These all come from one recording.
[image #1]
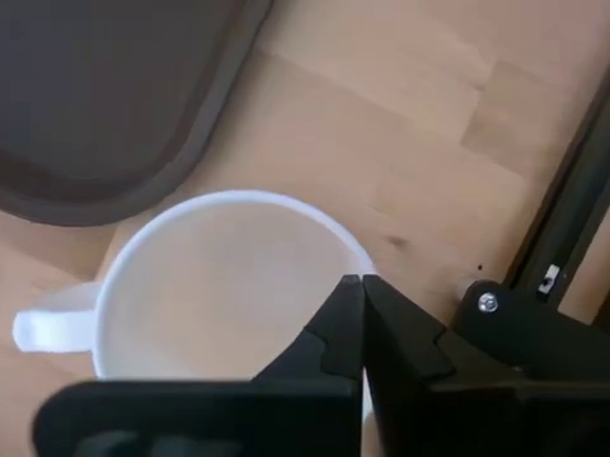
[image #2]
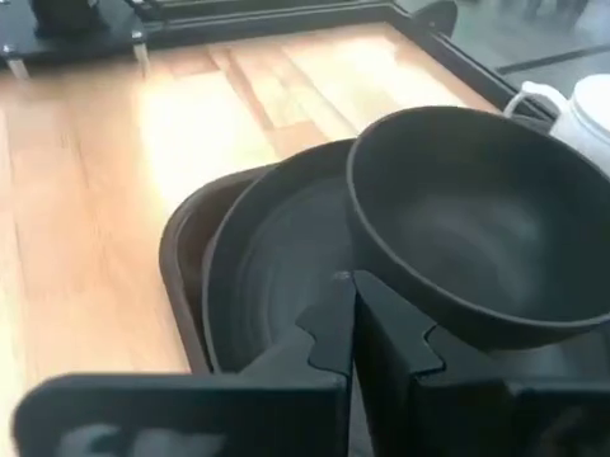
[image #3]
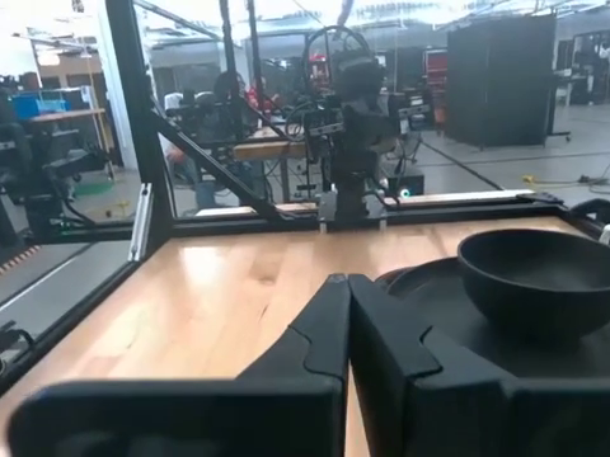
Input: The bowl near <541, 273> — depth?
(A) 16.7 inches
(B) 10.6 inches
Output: (A)
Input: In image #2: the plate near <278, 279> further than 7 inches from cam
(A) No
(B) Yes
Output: (B)
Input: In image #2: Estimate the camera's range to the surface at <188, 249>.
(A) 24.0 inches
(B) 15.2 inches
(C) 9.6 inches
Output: (C)
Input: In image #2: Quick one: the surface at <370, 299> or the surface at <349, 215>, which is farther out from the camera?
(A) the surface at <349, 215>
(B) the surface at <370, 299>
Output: (A)
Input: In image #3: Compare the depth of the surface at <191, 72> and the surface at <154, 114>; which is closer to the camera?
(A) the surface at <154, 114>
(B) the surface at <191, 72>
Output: (A)
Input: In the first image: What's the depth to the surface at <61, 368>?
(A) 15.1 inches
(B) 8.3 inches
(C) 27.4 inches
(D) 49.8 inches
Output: (B)
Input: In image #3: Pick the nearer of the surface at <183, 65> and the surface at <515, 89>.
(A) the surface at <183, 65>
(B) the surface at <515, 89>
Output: (A)
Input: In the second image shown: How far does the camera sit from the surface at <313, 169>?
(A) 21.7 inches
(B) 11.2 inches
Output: (B)
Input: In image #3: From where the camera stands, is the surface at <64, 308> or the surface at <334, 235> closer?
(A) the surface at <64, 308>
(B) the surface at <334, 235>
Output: (A)
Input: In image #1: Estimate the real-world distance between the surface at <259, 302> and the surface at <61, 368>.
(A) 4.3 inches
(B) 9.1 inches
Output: (A)
